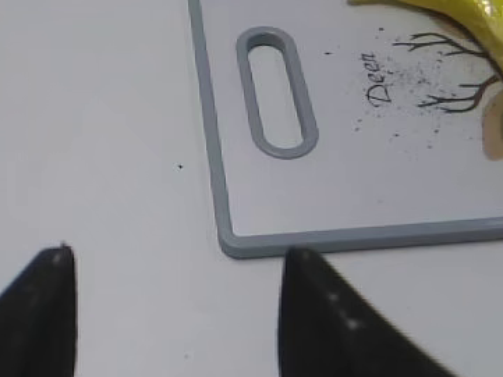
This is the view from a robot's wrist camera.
Tell the distance of the fingers tips to the cutting board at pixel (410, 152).
[A] 316 mm [B] 492 mm [C] 1189 mm [D] 765 mm
A
